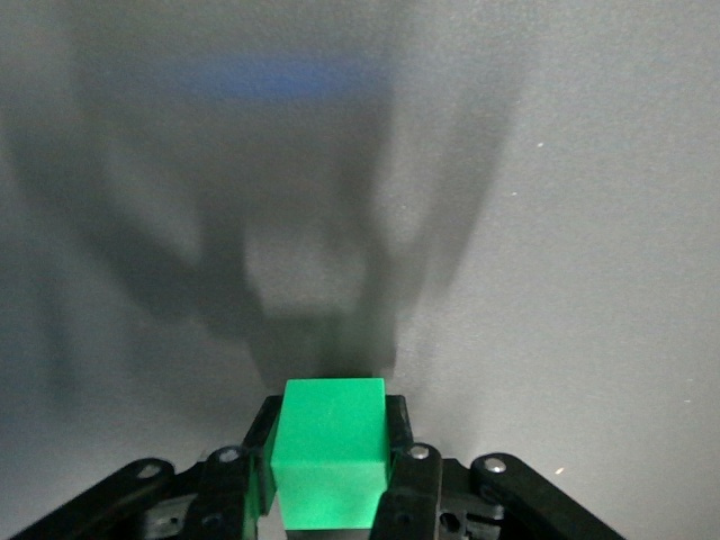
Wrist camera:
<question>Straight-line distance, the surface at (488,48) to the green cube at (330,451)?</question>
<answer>About 4.8 inches</answer>
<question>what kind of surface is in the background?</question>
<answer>it's a plain grey surface with shadows across it and a few tiny light specks.</answer>
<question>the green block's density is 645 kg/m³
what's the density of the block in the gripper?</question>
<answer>its density is 645 kg/m³.</answer>
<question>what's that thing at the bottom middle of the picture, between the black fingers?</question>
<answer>it's a bright green cube-shaped block.</answer>
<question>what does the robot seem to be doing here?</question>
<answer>gripping a block</answer>
